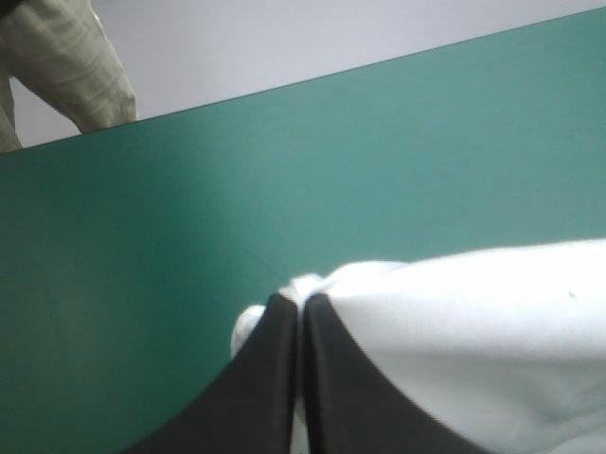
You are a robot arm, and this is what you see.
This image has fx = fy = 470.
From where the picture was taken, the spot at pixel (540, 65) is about 0.66 metres away.
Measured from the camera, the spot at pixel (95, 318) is 0.49 metres away.
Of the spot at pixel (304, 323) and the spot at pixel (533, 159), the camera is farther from the spot at pixel (533, 159).
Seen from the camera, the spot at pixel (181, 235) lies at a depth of 0.54 metres.
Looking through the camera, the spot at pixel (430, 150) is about 0.59 metres away.
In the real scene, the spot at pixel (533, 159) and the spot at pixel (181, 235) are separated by 0.43 metres, point to point.
